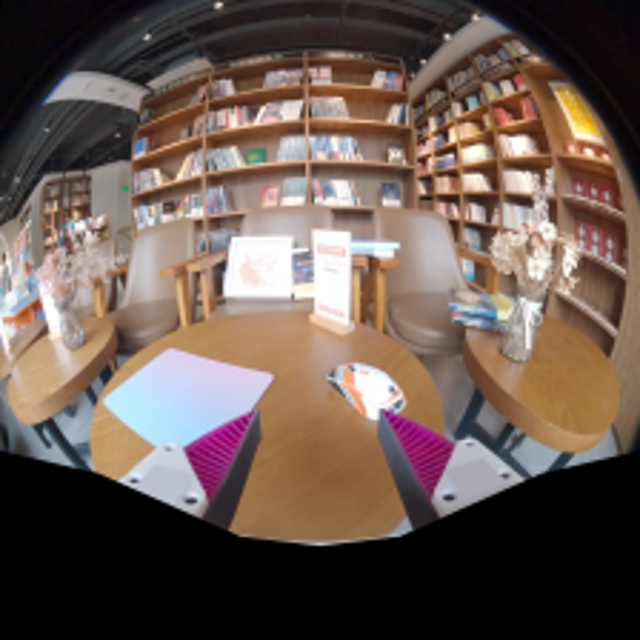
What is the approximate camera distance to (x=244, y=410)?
1.063ft

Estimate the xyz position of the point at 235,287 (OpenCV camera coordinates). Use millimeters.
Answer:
(-361, -136, 1024)

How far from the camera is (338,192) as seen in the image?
175.5cm

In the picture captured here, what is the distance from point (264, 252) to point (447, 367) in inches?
48.57

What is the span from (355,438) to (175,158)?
101.96 inches

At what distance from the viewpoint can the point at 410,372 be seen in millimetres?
401

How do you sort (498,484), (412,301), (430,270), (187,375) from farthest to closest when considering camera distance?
(430,270) > (412,301) > (187,375) > (498,484)

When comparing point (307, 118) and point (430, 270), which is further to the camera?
point (307, 118)

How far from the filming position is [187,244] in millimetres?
1080

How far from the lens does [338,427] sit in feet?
0.98

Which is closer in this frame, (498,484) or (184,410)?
(498,484)

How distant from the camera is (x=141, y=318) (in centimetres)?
86.1

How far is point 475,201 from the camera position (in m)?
2.36

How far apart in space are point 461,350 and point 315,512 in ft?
2.35

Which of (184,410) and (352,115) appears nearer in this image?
(184,410)

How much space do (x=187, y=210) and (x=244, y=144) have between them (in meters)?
0.78

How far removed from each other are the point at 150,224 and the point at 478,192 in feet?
10.88

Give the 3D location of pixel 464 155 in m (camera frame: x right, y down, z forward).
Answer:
(1.678, -1.900, 2.051)

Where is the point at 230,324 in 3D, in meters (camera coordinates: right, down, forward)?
(-0.218, 0.013, 0.581)

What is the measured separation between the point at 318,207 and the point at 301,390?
0.96m

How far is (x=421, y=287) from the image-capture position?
1.10 meters

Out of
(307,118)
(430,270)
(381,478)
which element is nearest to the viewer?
(381,478)

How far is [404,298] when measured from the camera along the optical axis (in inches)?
39.89
